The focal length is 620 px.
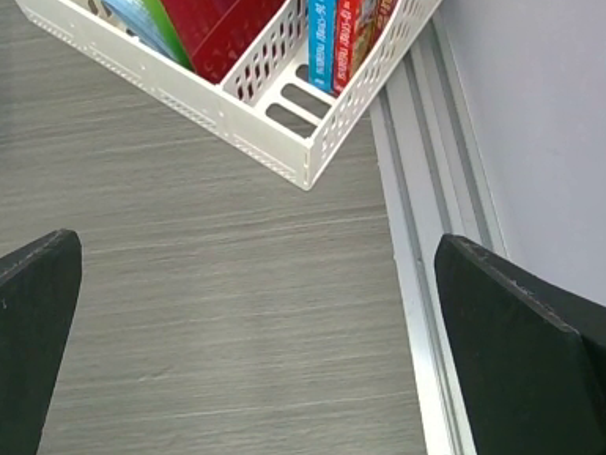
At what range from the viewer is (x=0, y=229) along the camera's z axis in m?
0.508

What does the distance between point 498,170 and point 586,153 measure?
0.152 meters

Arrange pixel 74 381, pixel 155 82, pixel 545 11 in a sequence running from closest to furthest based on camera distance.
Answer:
pixel 545 11 < pixel 74 381 < pixel 155 82

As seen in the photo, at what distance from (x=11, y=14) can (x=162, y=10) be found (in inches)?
10.64

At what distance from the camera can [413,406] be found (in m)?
0.471

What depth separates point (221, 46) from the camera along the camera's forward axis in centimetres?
47.2

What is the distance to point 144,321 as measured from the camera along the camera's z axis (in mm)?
487

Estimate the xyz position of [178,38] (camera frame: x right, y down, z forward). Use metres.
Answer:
(-0.088, -0.133, 0.422)

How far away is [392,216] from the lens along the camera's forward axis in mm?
533

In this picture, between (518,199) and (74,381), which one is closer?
(74,381)

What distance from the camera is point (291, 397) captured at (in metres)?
0.471

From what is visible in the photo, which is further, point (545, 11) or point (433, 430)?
point (433, 430)

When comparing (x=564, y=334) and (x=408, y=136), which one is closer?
(x=564, y=334)

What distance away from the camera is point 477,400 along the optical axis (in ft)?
0.412

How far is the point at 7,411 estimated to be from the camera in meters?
0.107

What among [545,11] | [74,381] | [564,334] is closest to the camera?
[564,334]

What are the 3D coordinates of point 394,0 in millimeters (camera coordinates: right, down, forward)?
(66, -163, 435)

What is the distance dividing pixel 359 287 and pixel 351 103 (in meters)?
0.145

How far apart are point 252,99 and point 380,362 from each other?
239mm

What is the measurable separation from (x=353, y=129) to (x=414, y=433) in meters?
0.246

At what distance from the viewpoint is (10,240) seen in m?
0.505

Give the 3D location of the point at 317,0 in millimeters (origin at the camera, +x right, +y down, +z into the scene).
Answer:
(10, -160, 423)

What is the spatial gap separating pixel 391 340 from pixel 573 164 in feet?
0.602
